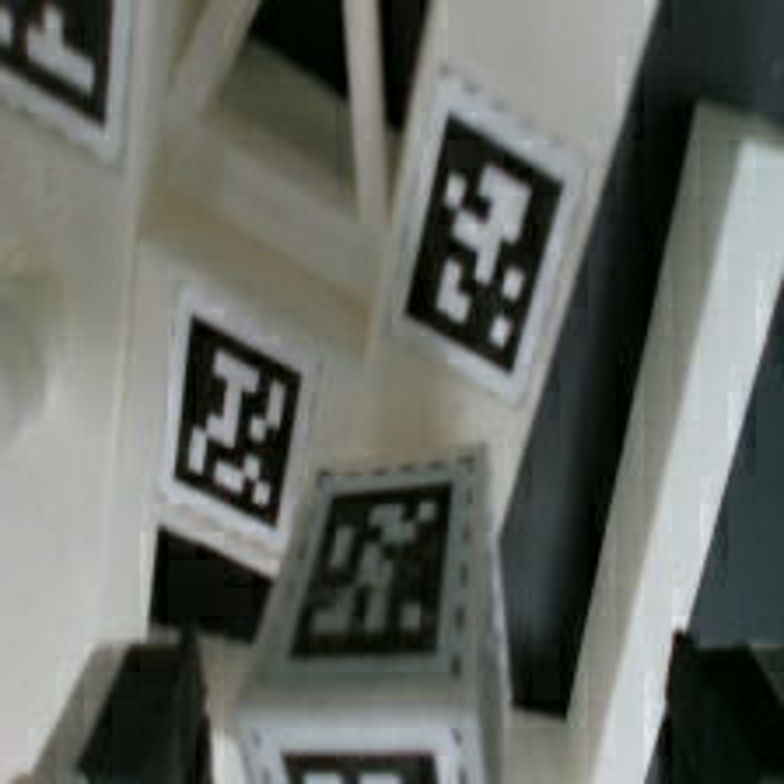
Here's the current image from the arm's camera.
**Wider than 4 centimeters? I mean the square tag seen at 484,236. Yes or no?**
No

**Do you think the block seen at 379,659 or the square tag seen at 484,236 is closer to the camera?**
The block

